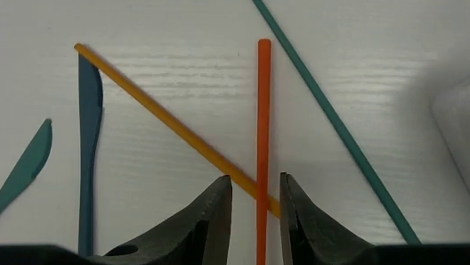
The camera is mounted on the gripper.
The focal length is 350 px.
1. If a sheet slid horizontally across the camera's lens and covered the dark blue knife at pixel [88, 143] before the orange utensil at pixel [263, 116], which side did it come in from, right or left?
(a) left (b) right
(a) left
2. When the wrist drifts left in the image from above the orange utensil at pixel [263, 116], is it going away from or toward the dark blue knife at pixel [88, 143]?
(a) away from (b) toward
(b) toward
